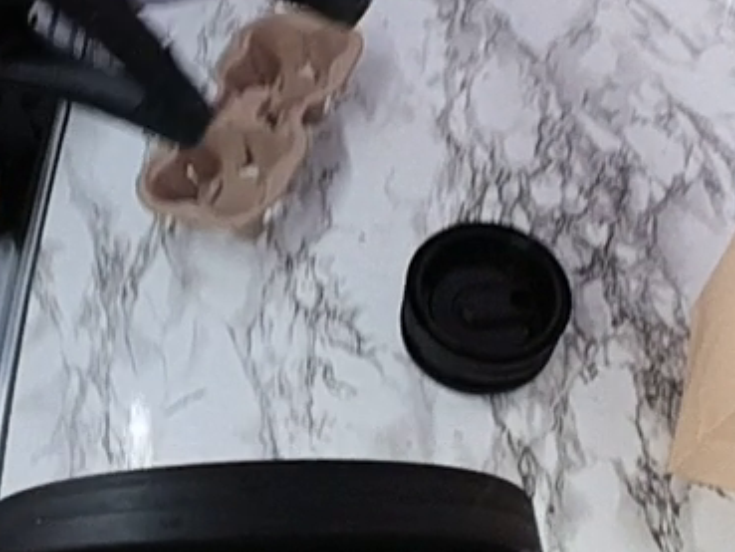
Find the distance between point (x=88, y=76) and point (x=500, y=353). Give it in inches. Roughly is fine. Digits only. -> 10
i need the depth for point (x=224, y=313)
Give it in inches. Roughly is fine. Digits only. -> 17
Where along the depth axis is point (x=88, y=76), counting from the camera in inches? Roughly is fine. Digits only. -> 6
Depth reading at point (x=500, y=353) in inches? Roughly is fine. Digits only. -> 13
